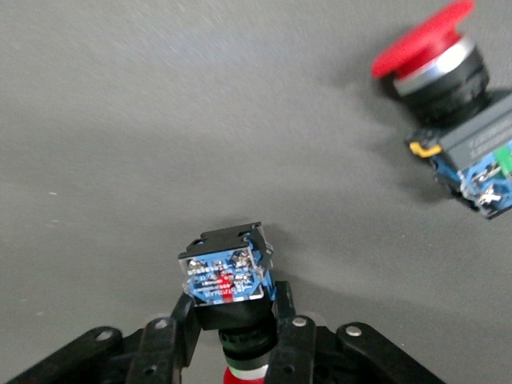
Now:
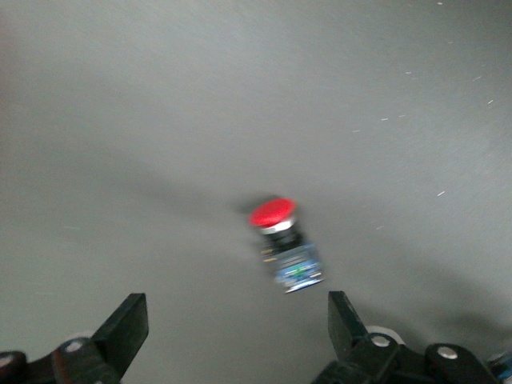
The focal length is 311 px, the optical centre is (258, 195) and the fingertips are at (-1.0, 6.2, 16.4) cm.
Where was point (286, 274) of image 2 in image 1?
[481, 172]
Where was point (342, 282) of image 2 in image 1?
out of view
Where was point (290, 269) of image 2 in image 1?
[487, 160]
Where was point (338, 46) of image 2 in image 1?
out of view
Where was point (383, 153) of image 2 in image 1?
out of view
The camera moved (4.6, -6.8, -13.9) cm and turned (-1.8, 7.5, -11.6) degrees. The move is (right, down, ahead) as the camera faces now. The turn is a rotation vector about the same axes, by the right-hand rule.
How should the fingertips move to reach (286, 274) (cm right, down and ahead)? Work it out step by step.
Match in image 1: (481, 172)
Lens distortion: small
Without the rotation = (481, 172) rotated by (1.8, -7.5, 11.6) degrees = (426, 202)
Shift in x = 426 - 286 = 140 px
Pixels from centre = 426 - 258 = 168 px
Depth = (focal length * move right - pixels from centre * move ahead) / shift = (311 * 4.6 - 168 * (-13.9)) / 140 = (1430.6 - (-2335.2)) / 140 = 3765.8 / 140 = 26.9 cm
Right of the camera = (x - centre x) * depth / focal length = (286 - 258) * 26.9 / 311 = 2.4 cm
Down from the camera = (y - centre y) * depth / focal length = (274 - 195) * 26.9 / 311 = 6.8 cm
From the fingertips = (right, down, depth) - fingertips = (2.4, 6.8, 26.9) - (-1.0, 6.2, 16.4) = (3.4, 0.6, 10.5) cm
Between the fingers? no
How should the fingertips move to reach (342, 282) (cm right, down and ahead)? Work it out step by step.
Match in image 1: out of view, so can't triangulate
Estimated depth ~ 30.0 cm
Right of the camera = (x - centre x) * depth / focal length = (342 - 258) * 30.0 / 311 = 8.1 cm
Down from the camera = (y - centre y) * depth / focal length = (282 - 195) * 30.0 / 311 = 8.4 cm
From the fingertips = (right, down, depth) - fingertips = (8.1, 8.4, 30.0) - (-1.0, 6.2, 16.4) = (9.1, 2.2, 13.6) cm
Between the fingers? no
